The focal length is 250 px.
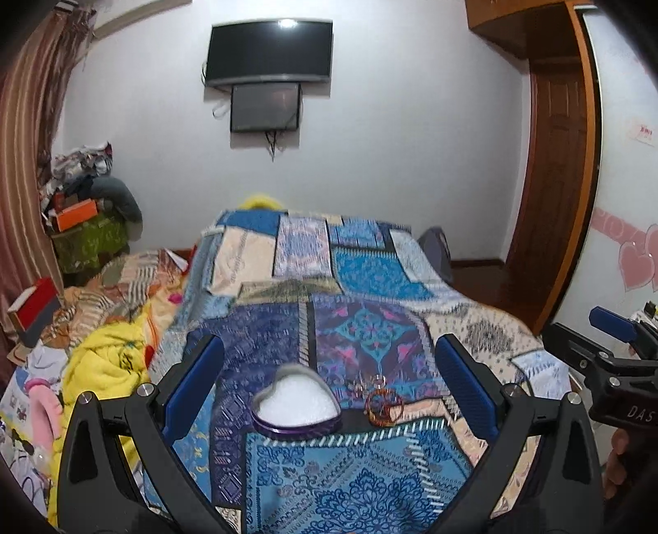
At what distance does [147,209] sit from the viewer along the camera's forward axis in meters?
1.333

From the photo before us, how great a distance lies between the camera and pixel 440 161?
4.995 ft

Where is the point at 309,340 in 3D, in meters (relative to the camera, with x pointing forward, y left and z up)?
(0.375, 0.031, -0.116)

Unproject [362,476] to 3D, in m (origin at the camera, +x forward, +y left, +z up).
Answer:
(0.188, -0.032, -0.216)

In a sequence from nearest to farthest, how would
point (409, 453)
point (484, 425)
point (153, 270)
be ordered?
point (484, 425)
point (409, 453)
point (153, 270)

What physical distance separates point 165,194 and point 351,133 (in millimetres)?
1226

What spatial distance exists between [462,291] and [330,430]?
1.684 m

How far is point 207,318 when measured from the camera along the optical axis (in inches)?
15.81

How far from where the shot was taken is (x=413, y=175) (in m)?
1.546

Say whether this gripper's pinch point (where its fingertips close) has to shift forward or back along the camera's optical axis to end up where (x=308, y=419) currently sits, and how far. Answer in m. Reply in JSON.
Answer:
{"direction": "forward", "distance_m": 0.104}

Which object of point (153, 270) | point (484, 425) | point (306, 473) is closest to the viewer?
point (484, 425)

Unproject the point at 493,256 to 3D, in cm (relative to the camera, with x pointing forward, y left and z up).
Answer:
(199.1, -151.1, 7.3)

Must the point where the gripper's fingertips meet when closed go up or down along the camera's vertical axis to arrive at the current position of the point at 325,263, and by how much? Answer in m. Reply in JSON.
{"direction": "up", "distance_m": 0.040}

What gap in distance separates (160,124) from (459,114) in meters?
1.979

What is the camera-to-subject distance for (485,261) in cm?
197.4

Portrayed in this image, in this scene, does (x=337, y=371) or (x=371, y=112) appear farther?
(x=371, y=112)

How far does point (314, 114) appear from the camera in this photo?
129.0 centimetres

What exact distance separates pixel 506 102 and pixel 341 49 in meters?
1.368

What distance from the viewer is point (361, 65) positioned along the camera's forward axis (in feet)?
3.846

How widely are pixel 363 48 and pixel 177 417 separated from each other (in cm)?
175.7

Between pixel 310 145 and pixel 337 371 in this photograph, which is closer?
pixel 337 371

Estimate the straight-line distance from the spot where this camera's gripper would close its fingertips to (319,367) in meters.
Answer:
0.236

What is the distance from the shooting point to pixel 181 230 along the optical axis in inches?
57.13

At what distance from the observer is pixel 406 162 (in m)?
1.501

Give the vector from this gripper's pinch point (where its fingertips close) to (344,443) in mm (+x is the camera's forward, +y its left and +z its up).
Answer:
(100, -16, -164)

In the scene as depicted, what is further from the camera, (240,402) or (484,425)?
(240,402)

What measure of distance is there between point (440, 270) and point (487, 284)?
62.9 cm
